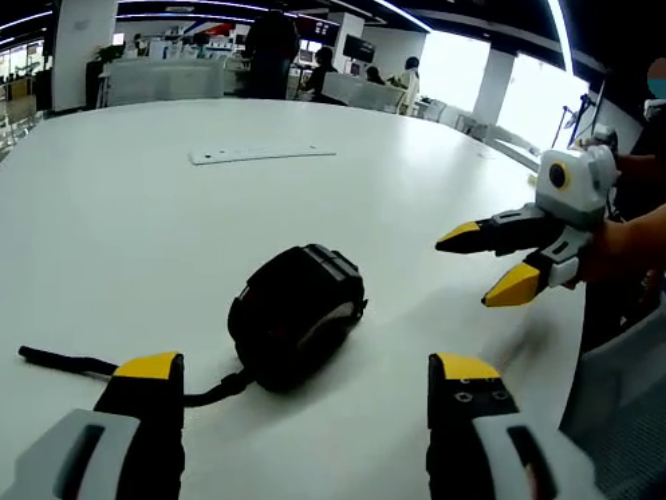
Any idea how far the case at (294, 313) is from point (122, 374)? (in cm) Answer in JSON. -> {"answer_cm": 8.9}
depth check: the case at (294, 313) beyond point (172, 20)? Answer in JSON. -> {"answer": false}
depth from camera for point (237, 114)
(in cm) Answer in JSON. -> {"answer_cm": 70.3}
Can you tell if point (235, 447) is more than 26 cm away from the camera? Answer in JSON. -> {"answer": false}
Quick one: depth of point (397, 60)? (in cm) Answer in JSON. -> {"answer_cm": 538.1}
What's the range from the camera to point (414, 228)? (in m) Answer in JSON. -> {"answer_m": 0.390}
